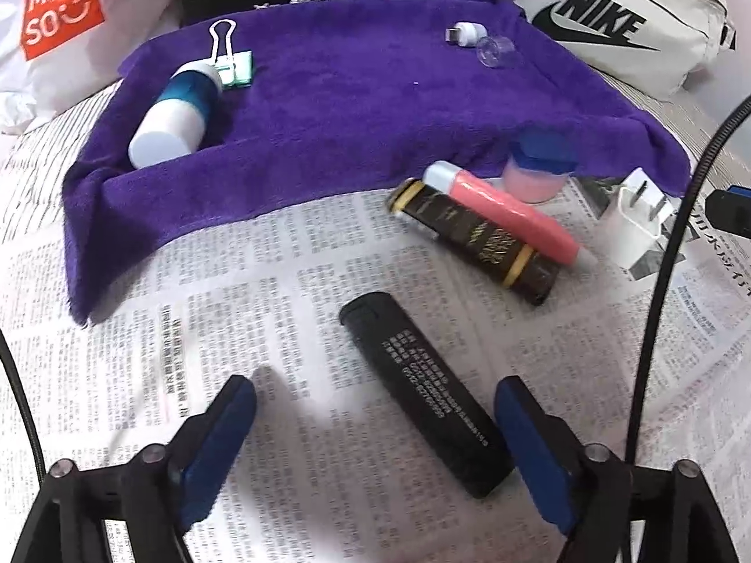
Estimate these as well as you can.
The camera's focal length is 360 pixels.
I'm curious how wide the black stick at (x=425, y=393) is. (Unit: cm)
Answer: 2.1 centimetres
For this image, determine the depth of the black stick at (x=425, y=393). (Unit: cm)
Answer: 10.9 centimetres
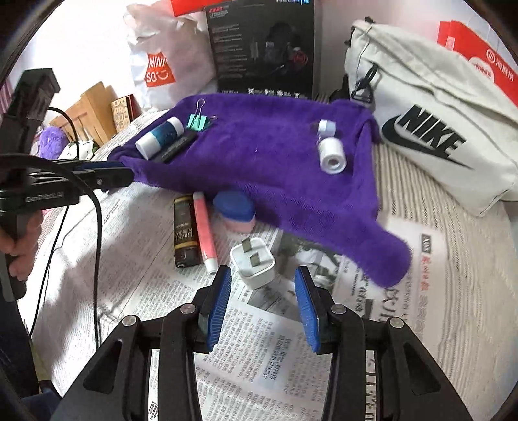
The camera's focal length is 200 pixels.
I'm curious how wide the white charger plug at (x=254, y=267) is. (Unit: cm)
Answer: 2.7 centimetres
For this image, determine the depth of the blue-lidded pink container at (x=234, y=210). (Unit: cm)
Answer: 15.4 centimetres
